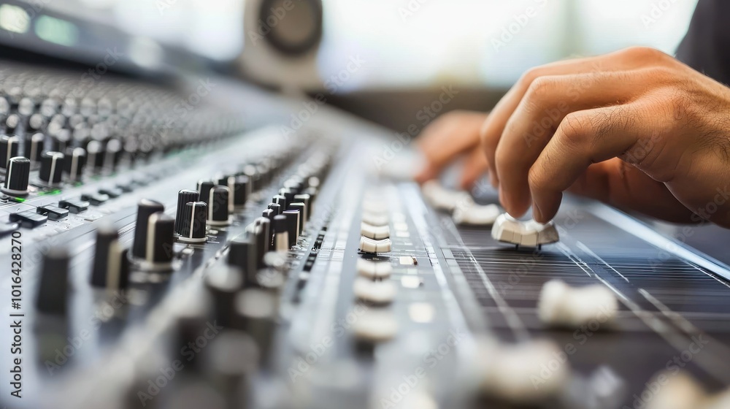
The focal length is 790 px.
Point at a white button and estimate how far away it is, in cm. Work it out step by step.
Location: (576, 304)
Opposite edges: (537, 304), (617, 305)
Size in the image = √((617 - 537)² + (305 - 304)²) = 80 px
True size ≈ 2.2 cm
Depth = focal length × true size / size in the image = 790 × 2.2 / 80 = 21.7 cm
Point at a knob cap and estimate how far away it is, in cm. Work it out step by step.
Location: (153, 236)
Opposite edges: (150, 200), (155, 269)
Size in the image = √((155 - 150)² + (269 - 200)²) = 69 px
True size ≈ 1.9 cm
Depth = focal length × true size / size in the image = 790 × 1.9 / 69 = 21.8 cm
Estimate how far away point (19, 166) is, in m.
0.273
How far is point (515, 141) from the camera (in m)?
0.325
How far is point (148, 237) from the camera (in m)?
0.221
